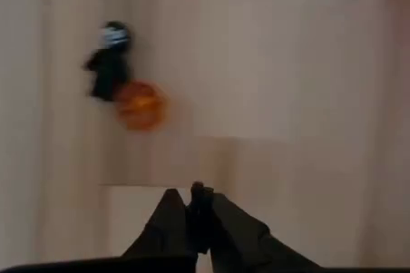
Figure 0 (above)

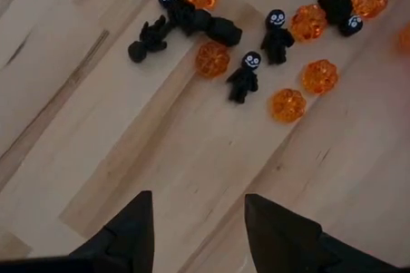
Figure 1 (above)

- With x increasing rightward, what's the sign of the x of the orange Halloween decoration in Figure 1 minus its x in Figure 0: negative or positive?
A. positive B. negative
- A
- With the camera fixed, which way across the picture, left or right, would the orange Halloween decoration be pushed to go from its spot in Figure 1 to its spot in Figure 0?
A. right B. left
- B
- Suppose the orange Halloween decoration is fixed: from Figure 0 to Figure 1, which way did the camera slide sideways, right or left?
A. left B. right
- A
